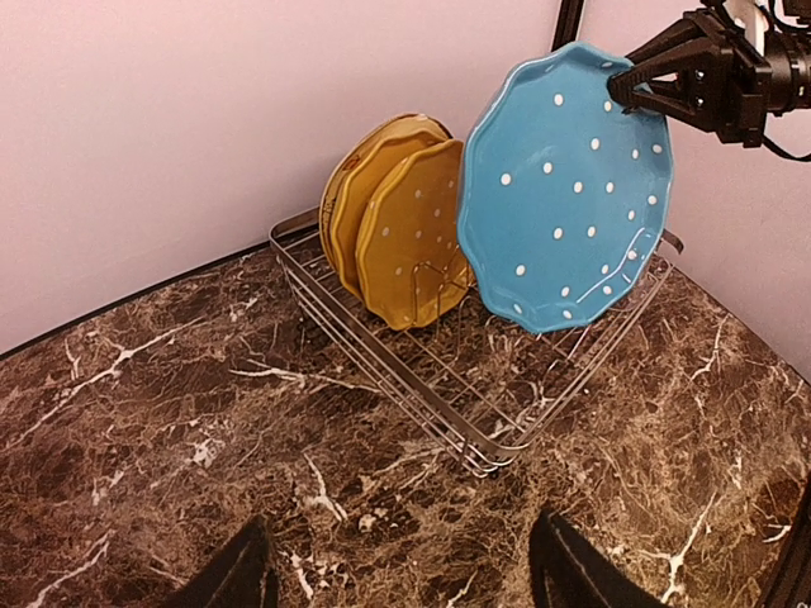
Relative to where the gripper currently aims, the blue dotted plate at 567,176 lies 10.9cm to the right and 5.8cm up.
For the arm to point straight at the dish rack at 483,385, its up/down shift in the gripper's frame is 16.3cm down.
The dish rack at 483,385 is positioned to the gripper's right.
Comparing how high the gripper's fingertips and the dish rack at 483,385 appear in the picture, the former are lower.
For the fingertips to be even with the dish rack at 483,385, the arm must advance 30.1cm.
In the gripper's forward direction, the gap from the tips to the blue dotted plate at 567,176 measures 21.1cm.
